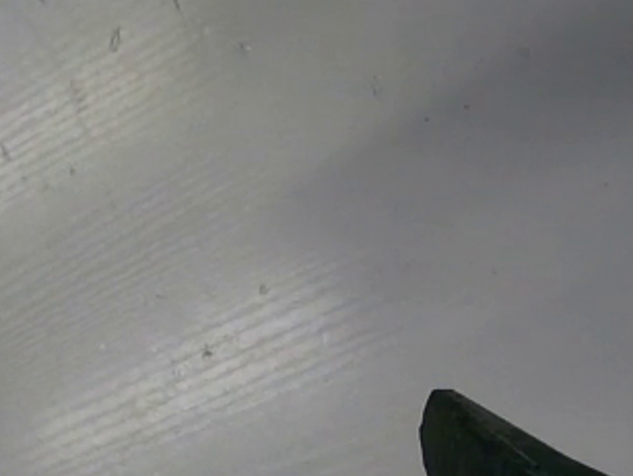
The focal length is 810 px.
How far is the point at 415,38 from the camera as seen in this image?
0.727ft

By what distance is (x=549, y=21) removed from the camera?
0.217 meters

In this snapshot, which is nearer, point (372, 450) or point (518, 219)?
point (518, 219)

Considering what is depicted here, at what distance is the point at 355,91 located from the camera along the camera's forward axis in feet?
0.745

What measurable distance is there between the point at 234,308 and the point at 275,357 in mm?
20

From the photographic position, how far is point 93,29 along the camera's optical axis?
229 millimetres

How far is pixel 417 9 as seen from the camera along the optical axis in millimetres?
220

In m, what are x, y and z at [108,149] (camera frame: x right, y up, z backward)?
(-0.062, 0.026, -0.239)

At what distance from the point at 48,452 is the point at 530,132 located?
0.187m

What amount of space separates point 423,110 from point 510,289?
5.7cm

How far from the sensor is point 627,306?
235 millimetres

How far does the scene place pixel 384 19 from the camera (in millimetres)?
221

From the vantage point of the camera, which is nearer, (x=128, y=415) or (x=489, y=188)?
(x=489, y=188)

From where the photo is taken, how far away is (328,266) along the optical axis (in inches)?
9.52

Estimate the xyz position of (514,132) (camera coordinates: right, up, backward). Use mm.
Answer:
(52, 27, -226)

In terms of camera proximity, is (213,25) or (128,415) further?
(128,415)

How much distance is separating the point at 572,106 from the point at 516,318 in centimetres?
6.0

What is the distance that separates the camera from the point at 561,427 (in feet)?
0.813

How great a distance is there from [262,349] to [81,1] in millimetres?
115

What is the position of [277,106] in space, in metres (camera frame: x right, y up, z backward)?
(-0.011, 0.036, -0.230)

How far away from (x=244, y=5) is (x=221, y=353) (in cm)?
10.4
